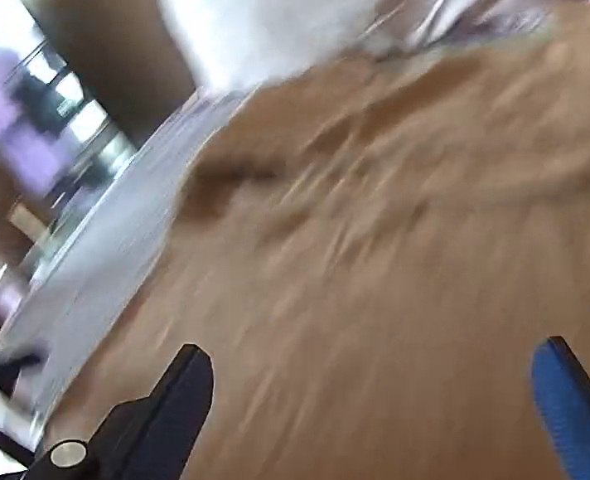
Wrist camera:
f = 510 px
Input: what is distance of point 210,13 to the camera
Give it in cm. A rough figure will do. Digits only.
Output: 52
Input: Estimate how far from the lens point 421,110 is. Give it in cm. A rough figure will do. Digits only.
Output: 36
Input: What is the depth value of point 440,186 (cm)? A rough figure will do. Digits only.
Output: 30
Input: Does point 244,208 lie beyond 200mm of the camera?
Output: yep
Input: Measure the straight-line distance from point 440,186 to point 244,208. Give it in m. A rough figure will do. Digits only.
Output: 0.18
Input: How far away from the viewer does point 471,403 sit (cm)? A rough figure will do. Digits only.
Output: 21
